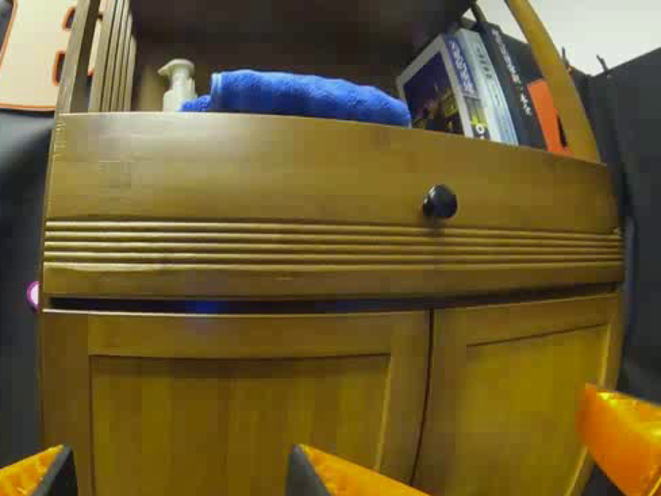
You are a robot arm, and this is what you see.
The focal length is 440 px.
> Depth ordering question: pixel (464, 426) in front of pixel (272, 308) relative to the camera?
no
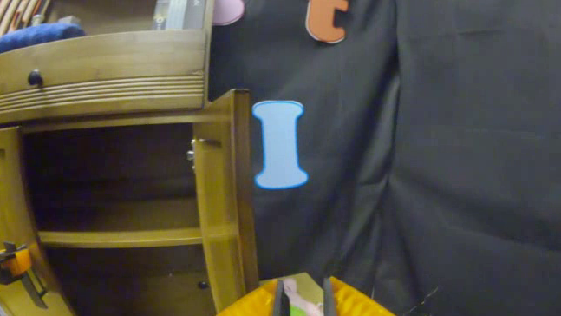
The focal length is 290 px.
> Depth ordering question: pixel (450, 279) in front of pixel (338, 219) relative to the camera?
yes
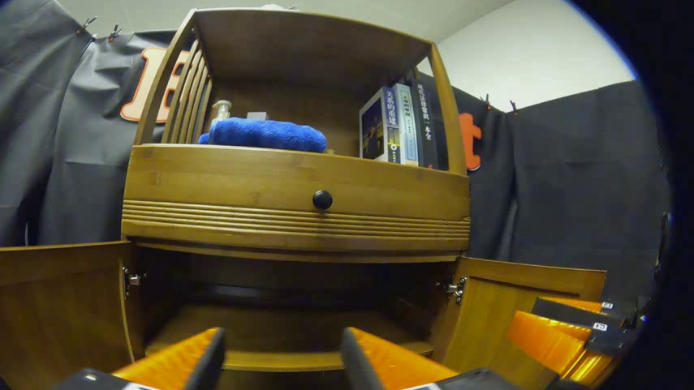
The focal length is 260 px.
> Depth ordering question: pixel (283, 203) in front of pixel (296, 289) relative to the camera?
yes
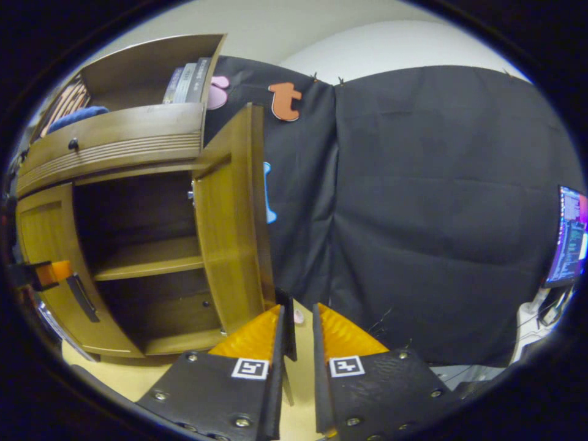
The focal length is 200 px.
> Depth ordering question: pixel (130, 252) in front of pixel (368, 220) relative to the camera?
yes
